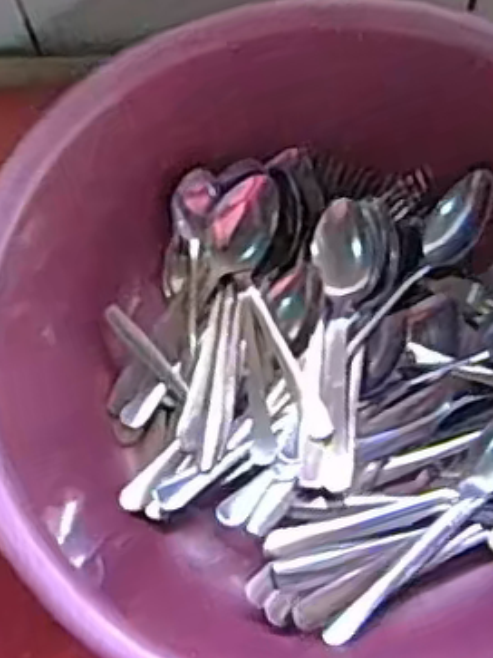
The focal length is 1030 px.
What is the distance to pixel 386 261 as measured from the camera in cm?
64.4

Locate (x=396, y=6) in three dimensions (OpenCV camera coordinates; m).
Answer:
(0.084, -0.178, 0.591)

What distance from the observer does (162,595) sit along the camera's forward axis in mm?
583

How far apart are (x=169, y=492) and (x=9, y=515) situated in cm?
12.3

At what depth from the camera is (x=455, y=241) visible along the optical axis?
0.623 m

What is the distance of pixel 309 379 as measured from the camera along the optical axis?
624 mm

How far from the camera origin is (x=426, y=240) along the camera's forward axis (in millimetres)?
630

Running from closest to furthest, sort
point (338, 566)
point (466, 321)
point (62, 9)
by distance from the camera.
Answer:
point (338, 566) → point (466, 321) → point (62, 9)

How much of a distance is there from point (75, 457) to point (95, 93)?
0.204 metres

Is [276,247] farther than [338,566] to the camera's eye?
Yes

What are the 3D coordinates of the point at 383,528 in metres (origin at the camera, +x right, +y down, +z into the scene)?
(0.080, 0.116, 0.592)

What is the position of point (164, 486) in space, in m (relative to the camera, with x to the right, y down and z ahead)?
(-0.048, 0.092, 0.604)

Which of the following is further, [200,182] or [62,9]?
[62,9]

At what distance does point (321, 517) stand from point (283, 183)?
0.680ft

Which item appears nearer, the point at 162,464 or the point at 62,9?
the point at 162,464

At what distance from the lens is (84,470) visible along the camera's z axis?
60.5cm

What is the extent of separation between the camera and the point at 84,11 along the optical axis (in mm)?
728

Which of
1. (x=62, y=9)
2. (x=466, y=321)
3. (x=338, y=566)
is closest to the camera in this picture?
(x=338, y=566)

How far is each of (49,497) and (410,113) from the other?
1.010 feet

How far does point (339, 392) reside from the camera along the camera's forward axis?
621mm

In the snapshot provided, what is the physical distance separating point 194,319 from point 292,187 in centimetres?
10.2

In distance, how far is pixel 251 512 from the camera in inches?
22.87

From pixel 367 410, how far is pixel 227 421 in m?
0.085
